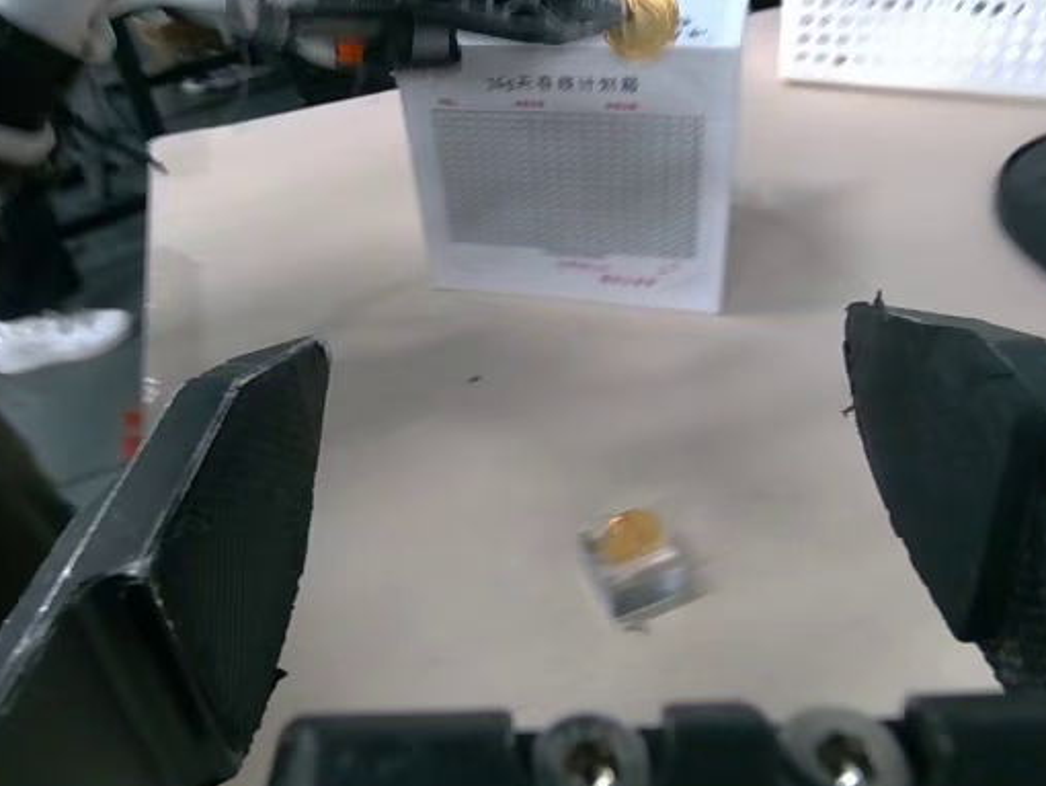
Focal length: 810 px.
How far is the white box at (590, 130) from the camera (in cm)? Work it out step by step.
True span ≈ 16.6 cm
Endpoints: (406, 115), (735, 142)
Span in pixels = √((735 - 406)² + (142 - 115)²) = 330 px
Depth = focal length × true span / span in pixels = 810 × 16.6 / 330 = 40.7 cm
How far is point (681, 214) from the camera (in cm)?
38.9
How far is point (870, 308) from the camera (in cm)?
9.6
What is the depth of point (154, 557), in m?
0.060
